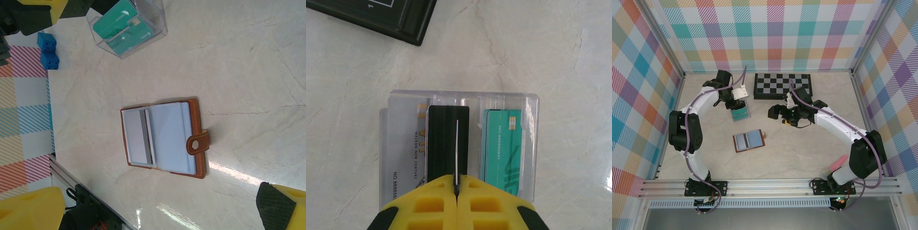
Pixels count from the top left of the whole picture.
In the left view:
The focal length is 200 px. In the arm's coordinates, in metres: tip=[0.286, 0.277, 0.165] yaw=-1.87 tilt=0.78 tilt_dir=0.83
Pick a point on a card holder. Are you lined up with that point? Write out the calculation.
Card holder: at (163, 138)
Spot straight below the gripper: (259, 136)
Offset right in the image ~ -0.124 m
Offset up in the image ~ -0.018 m
Image right, in the arm's axes = (cos(yaw), sin(yaw)) = (cos(-1.87), sin(-1.87)) = (-0.295, -0.956)
Image up, in the arm's axes = (-sin(yaw), cos(yaw)) = (0.956, -0.295)
Move = offset right * image right + offset up * image up = -0.124 * (-0.295, -0.956) + (-0.018) * (0.956, -0.295) = (0.019, 0.124) m
Goal = tip + move = (0.286, 0.277) + (0.019, 0.124) = (0.305, 0.401) m
Distance to move = sqrt(0.019**2 + 0.124**2) = 0.125 m
Lined up (within 0.02 m)? 0.125 >= 0.02, so no
